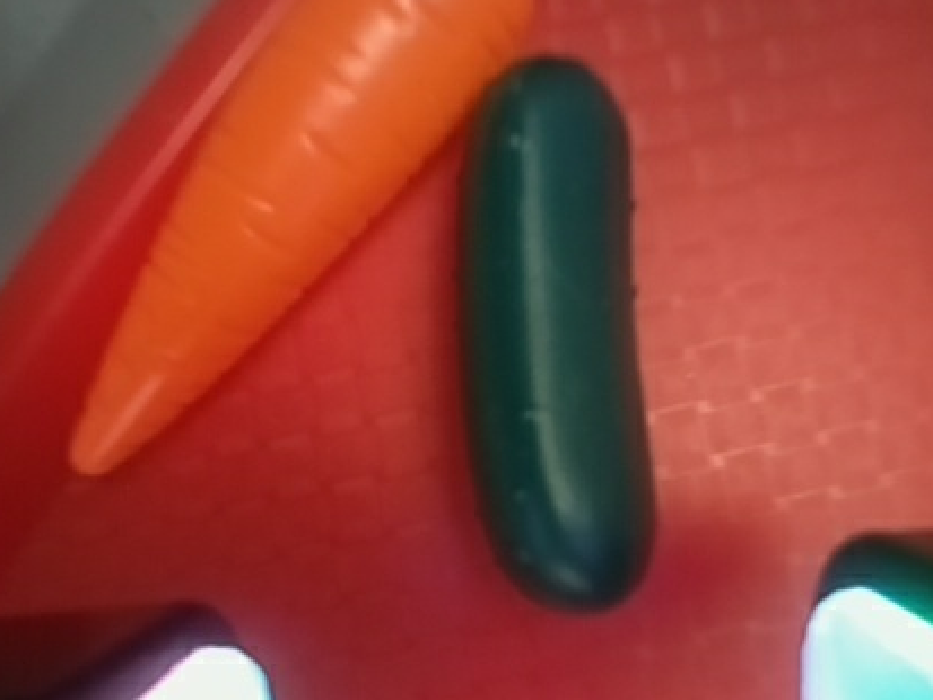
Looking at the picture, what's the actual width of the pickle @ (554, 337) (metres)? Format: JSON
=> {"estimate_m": 0.022}
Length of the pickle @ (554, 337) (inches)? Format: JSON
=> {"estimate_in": 2.8}
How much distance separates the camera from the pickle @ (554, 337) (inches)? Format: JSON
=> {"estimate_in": 3.6}
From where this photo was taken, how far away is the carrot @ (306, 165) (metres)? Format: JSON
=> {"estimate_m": 0.096}
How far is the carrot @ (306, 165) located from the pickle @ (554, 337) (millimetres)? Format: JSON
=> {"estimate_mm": 40}
